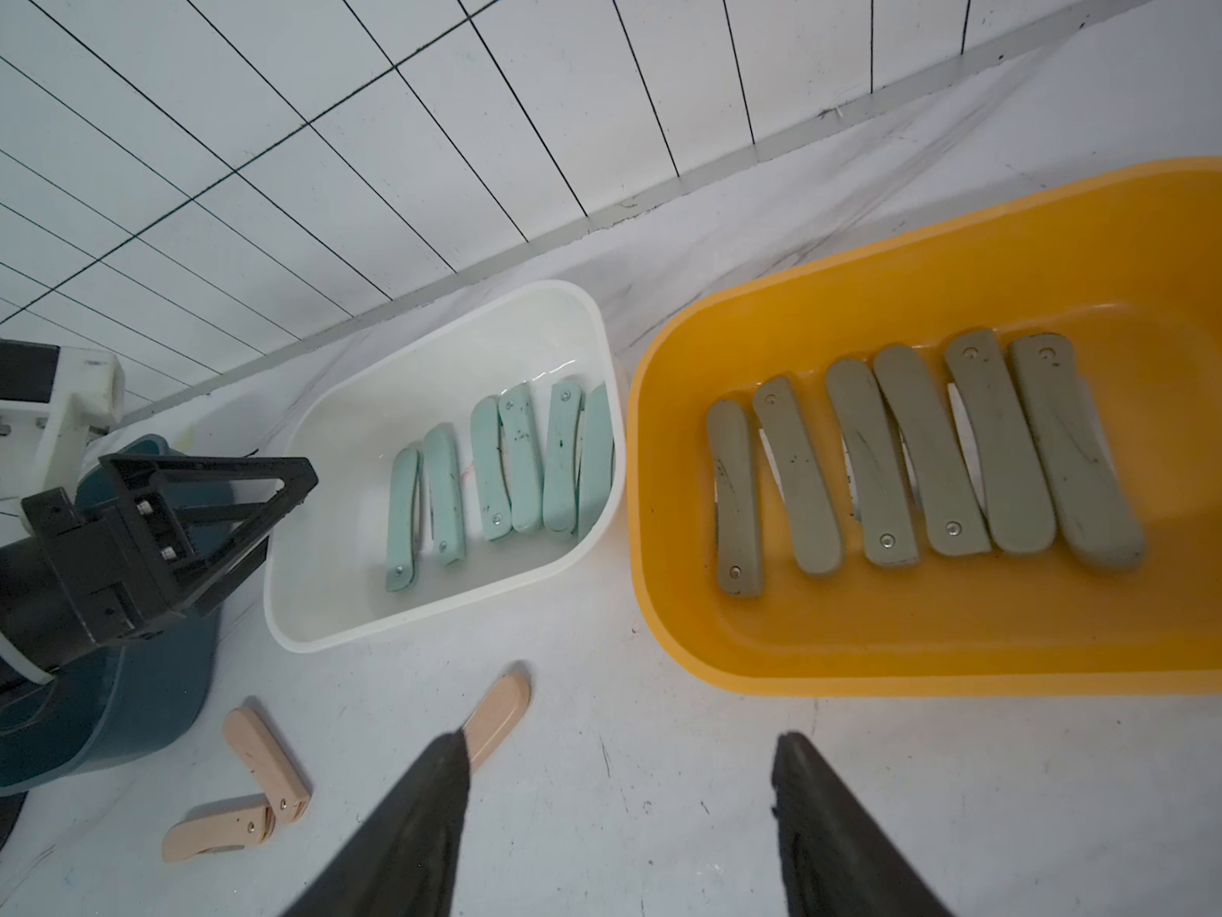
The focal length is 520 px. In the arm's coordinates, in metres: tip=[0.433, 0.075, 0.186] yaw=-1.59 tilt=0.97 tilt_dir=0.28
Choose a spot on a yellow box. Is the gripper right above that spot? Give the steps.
Yellow box: pixel (1204, 269)
Spot straight below the gripper: (773, 746)
Error right in the image ≈ 0.189 m
Error up in the image ≈ 0.157 m
Image right, in the arm's axes = (cos(yaw), sin(yaw)) = (cos(-1.59), sin(-1.59)) = (-0.019, -1.000)
Image up, in the arm's axes = (-sin(yaw), cos(yaw)) = (1.000, -0.019)
Move = error right × image right + error up × image up = 0.189 × (-0.019, -1.000) + 0.157 × (1.000, -0.019) = (0.153, -0.192) m
Goal = tip + move = (0.433, 0.075) + (0.153, -0.192) = (0.586, -0.117) m
Length of the move = √(0.153² + (-0.192)²) = 0.246 m
Lined up (within 0.02 m)? 0.246 ≥ 0.02, so no
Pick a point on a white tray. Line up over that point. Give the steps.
White tray: pixel (533, 337)
Spot straight below the gripper: (773, 746)
Error right in the image ≈ -0.118 m
Error up in the image ≈ 0.218 m
Image right, in the arm's axes = (cos(yaw), sin(yaw)) = (cos(-1.59), sin(-1.59)) = (-0.019, -1.000)
Image up, in the arm's axes = (-sin(yaw), cos(yaw)) = (1.000, -0.019)
Move = error right × image right + error up × image up = -0.118 × (-0.019, -1.000) + 0.218 × (1.000, -0.019) = (0.220, 0.114) m
Goal = tip + move = (0.433, 0.075) + (0.220, 0.114) = (0.653, 0.189) m
Length of the move = √(0.220² + 0.114²) = 0.248 m
Already lined up (within 0.02 m)? 0.248 ≥ 0.02, so no
